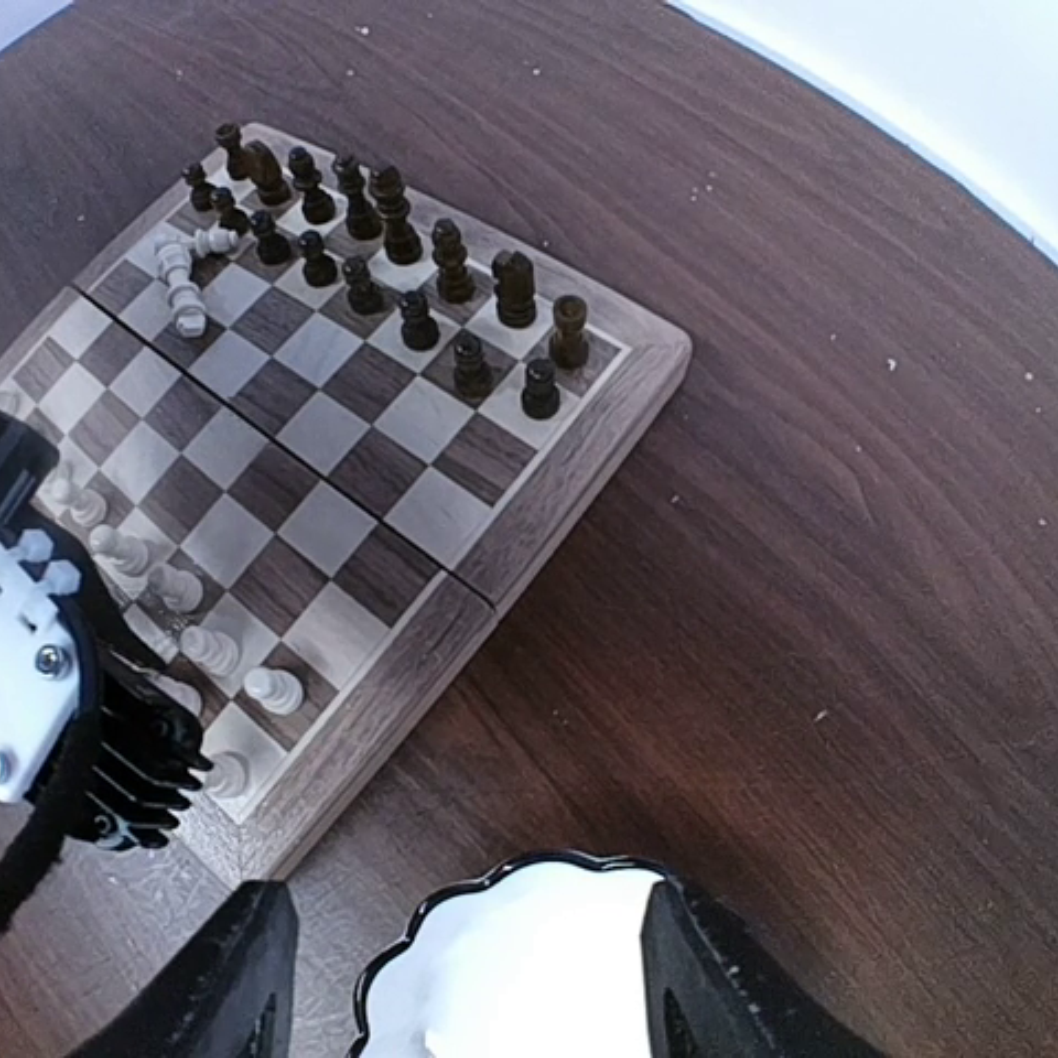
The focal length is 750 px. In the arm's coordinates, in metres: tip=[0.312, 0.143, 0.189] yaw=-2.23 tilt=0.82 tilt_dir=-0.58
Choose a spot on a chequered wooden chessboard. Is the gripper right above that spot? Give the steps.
Chequered wooden chessboard: pixel (360, 516)
Where the gripper would land: (507, 869)
Error right in the image: about -0.053 m
Error up in the image: about 0.129 m
Image right, in the arm's axes = (cos(yaw), sin(yaw)) = (cos(-2.23), sin(-2.23)) = (-0.612, -0.790)
Image up, in the arm's axes = (-sin(yaw), cos(yaw)) = (0.790, -0.612)
Move = error right * image right + error up * image up = -0.053 * (-0.612, -0.790) + 0.129 * (0.790, -0.612) = (0.134, -0.037) m
New position = tip + move = (0.312, 0.143) + (0.134, -0.037) = (0.446, 0.106) m
Length of the move = sqrt(0.134^2 + (-0.037)^2) = 0.139 m
Lined up (within 0.02 m)? 0.139 >= 0.02, so no
